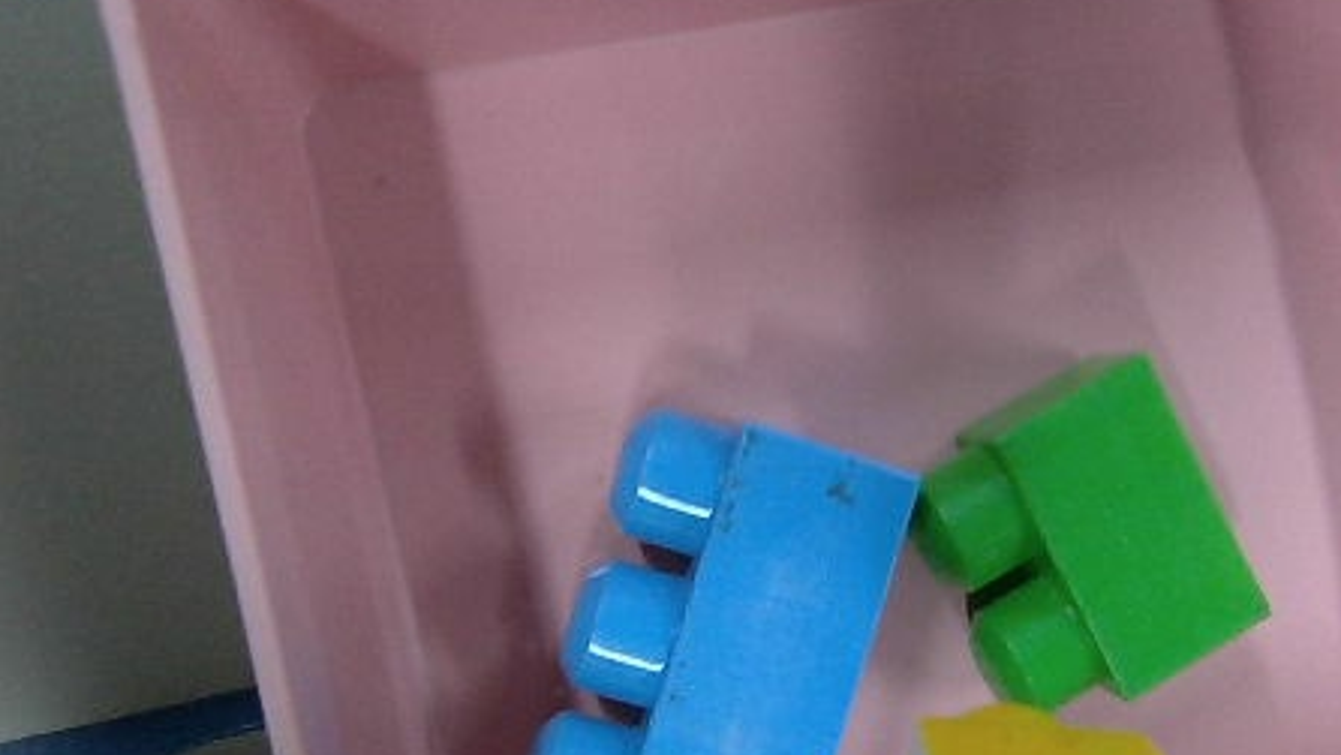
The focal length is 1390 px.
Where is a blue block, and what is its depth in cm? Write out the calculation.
Position in the image: (741, 654)
Edge pixels: (569, 624), (848, 710)
Apparent size = √((848 - 569)² + (710 - 624)²) = 292 px
Physical size ≈ 5.8 cm
Depth = focal length · physical size / apparent size = 1390 · 5.8 / 292 = 27.6 cm
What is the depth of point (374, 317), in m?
0.29
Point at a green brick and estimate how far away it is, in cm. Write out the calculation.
Position in the image: (1074, 518)
Edge pixels: (971, 601), (1205, 478)
Apparent size = √((1205 - 971)² + (601 - 478)²) = 264 px
Physical size ≈ 5.7 cm
Depth = focal length · physical size / apparent size = 1390 · 5.7 / 264 = 30.0 cm
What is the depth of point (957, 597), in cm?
31.8
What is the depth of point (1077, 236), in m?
0.33
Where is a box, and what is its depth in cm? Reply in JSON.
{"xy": [822, 103], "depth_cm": 31.2}
